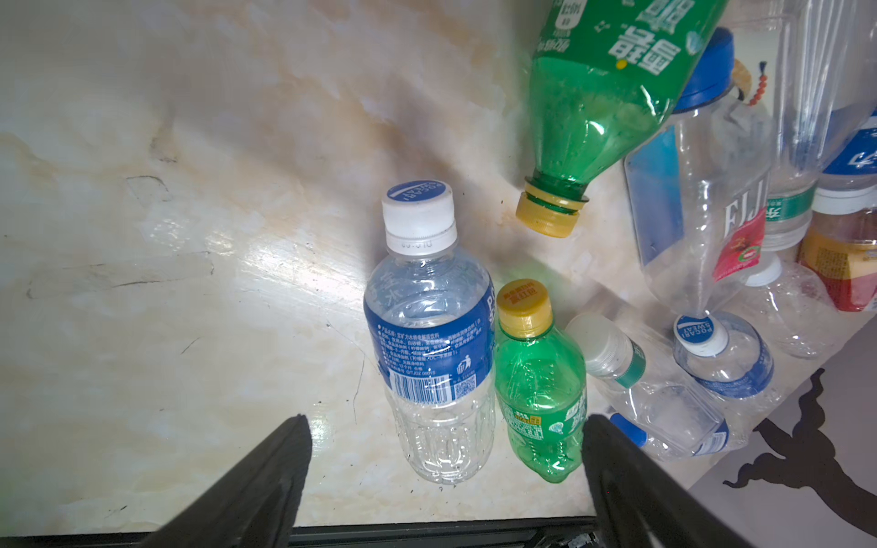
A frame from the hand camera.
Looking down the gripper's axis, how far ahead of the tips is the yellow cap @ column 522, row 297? 8.3 cm
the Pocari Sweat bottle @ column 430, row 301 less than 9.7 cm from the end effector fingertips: yes
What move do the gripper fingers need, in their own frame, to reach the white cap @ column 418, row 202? left by 0.8 cm, up by 5.3 cm, forward by 5.5 cm
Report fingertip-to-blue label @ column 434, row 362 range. 3.9 cm
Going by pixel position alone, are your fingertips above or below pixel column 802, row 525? above
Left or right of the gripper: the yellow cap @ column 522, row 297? right
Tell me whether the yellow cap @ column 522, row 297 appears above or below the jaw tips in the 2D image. above
